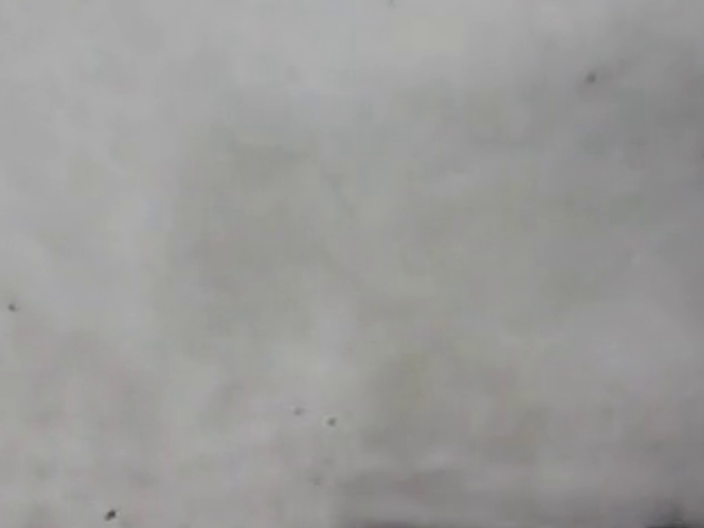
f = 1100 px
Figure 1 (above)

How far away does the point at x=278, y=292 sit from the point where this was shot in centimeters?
About 11.7 cm
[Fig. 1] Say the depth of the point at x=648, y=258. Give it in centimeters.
About 10.0 cm
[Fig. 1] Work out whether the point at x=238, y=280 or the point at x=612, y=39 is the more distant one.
The point at x=238, y=280
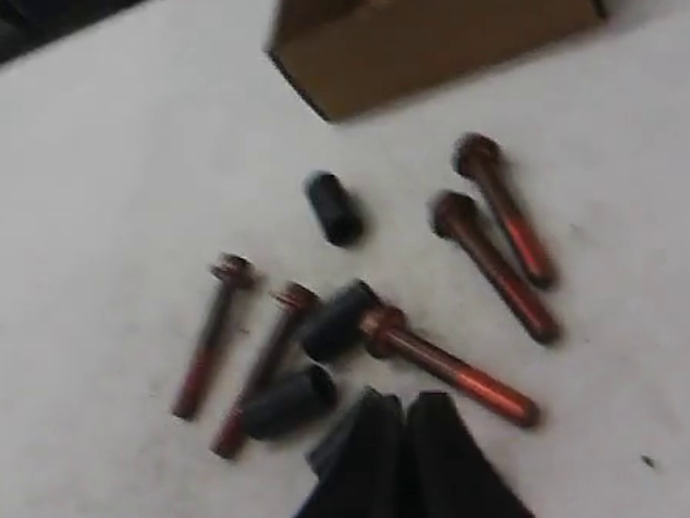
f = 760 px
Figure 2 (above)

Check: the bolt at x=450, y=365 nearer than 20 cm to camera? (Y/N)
N
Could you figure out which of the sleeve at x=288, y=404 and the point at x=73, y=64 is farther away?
The point at x=73, y=64
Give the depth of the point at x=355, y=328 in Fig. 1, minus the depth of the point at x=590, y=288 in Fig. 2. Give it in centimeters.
-14.2 cm
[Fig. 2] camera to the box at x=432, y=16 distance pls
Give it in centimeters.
About 32.6 cm
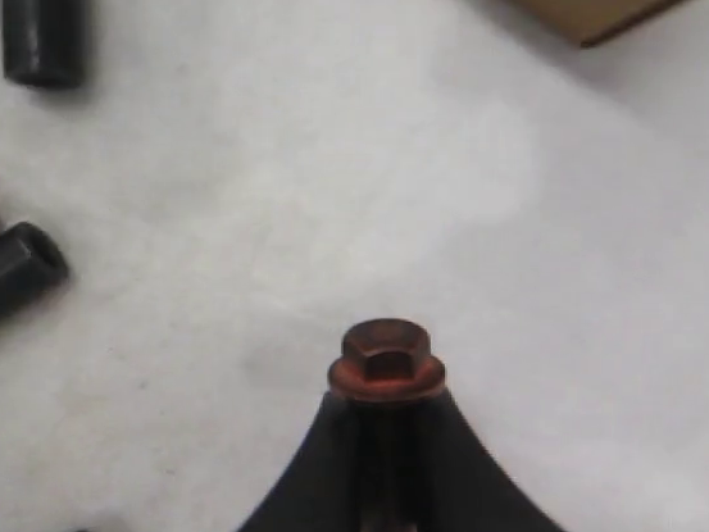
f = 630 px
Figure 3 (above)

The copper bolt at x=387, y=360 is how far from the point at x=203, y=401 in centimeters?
About 9.1 cm
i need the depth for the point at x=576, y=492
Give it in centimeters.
About 18.5 cm
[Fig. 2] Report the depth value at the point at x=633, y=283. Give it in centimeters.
About 24.7 cm
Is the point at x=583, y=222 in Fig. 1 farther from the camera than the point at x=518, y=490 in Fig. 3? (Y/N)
Y
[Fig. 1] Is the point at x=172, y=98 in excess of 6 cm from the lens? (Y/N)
Y
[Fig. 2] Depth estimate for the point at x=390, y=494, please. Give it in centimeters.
About 9.1 cm
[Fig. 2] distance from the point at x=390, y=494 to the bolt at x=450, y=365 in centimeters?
About 17.2 cm
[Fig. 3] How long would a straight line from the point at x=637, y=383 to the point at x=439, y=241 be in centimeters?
About 7.3 cm
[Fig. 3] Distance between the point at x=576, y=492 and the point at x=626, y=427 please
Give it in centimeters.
About 2.4 cm
